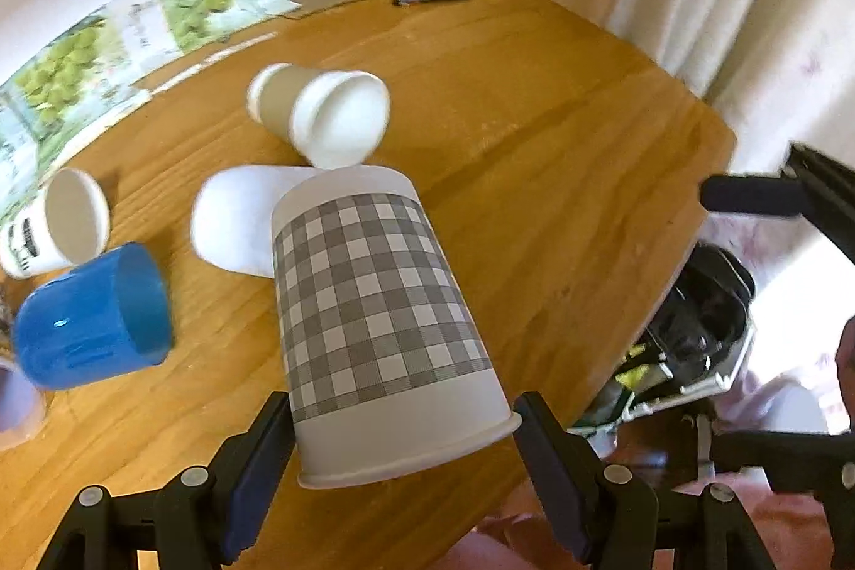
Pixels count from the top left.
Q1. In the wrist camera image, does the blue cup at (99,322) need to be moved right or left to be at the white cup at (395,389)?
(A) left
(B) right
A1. (B)

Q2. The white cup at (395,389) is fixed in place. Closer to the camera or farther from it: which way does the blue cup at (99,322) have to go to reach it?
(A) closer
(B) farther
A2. (A)

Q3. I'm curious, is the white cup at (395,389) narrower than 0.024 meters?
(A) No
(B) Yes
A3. (A)

